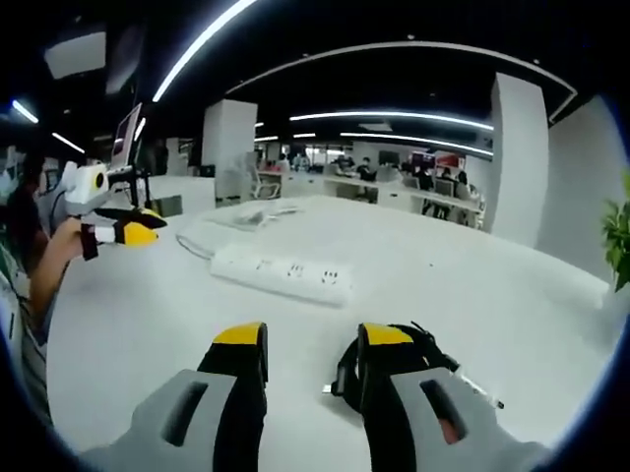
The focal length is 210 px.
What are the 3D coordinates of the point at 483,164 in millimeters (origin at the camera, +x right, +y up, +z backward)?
(3983, 1669, -3420)

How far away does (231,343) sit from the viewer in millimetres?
84

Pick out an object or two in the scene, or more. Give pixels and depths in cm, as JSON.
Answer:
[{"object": "strip", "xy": [283, 272], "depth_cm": 26.7}]

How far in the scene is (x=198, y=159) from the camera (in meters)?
4.427

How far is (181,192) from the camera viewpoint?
1.761 metres

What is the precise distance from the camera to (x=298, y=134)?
17.360ft

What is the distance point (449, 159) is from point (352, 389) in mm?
5359

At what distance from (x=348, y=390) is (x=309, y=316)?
115 mm

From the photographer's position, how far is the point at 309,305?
24.5 centimetres

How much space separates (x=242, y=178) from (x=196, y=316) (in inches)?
151.91

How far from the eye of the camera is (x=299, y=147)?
5332 mm

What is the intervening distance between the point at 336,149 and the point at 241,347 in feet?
18.515

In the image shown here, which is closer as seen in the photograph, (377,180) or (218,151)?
(377,180)

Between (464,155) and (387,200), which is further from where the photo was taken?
(464,155)

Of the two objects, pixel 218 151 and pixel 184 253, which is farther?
pixel 218 151

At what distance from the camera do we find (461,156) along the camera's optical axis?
3752mm

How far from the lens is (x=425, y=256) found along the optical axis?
40.7 centimetres

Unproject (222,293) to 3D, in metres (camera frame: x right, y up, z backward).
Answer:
(-0.119, -0.076, -0.249)
